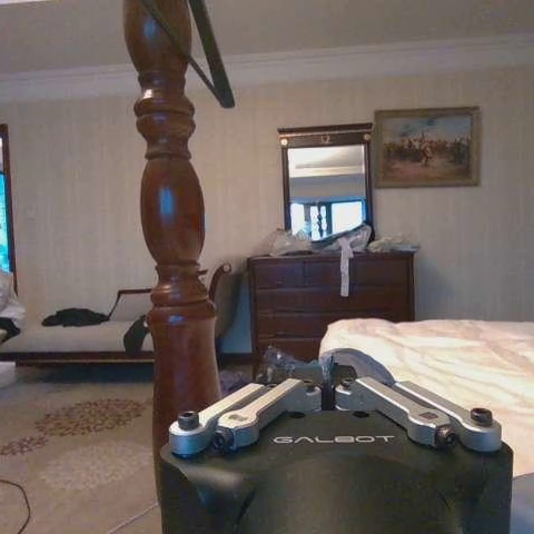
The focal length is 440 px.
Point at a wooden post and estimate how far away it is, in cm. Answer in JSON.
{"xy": [181, 316], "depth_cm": 55.3}
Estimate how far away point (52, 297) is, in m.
3.804
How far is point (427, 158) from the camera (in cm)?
347.9
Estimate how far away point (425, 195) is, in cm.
349.6
